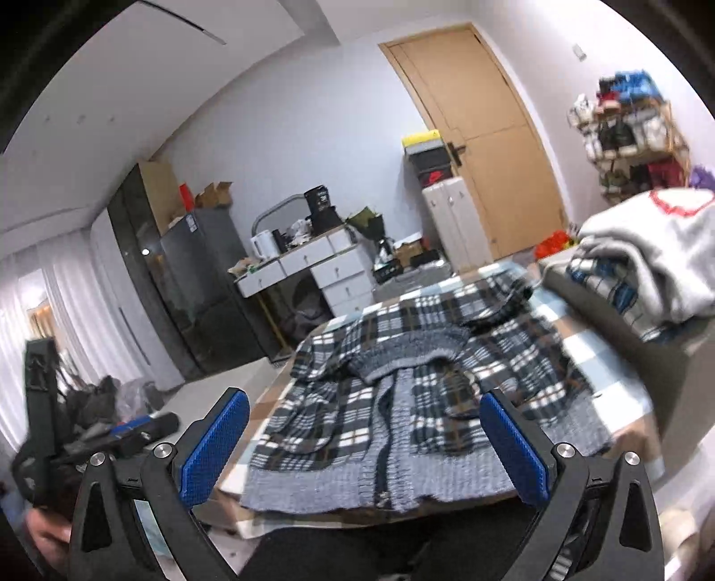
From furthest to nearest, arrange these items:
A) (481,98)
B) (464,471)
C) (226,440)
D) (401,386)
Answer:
1. (481,98)
2. (401,386)
3. (464,471)
4. (226,440)

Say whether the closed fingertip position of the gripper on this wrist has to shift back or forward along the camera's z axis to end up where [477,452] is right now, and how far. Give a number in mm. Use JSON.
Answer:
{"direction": "forward", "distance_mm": 98}

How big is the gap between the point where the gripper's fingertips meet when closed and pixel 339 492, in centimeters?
20.0

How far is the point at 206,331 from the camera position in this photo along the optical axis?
200.7 cm

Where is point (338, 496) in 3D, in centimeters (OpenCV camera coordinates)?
(-2.8, 19.9, 24.4)

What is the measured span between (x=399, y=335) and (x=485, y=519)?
33.4 cm

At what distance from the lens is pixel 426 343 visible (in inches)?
17.01

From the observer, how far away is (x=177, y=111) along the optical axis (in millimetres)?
1567

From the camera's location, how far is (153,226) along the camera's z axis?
177.0 cm

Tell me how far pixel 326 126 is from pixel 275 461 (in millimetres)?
2060

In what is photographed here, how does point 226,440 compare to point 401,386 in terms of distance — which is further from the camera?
point 401,386

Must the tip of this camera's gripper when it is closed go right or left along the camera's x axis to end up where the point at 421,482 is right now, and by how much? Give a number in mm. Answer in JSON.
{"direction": "right", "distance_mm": 53}

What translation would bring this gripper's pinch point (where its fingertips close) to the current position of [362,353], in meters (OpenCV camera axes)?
(-0.005, 0.041, 0.341)

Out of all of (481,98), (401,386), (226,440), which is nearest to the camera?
(226,440)

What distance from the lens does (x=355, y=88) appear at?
153.9 cm

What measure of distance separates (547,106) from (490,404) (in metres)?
2.11

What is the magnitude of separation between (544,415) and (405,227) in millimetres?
1802

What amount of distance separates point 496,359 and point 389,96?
197.3 cm

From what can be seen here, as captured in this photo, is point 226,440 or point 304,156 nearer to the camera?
point 226,440

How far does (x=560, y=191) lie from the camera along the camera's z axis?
60.43 inches

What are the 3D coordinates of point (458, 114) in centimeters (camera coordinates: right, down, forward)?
(65.6, -135.5, 150.3)

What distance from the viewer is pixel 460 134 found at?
1.56m

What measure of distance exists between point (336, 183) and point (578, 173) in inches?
67.61

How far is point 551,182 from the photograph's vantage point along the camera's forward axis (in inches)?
60.46

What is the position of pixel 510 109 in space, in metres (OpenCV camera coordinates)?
(1.046, -1.429, 1.394)

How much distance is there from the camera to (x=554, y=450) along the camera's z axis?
0.201 ft

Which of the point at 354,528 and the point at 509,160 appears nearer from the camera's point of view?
the point at 354,528
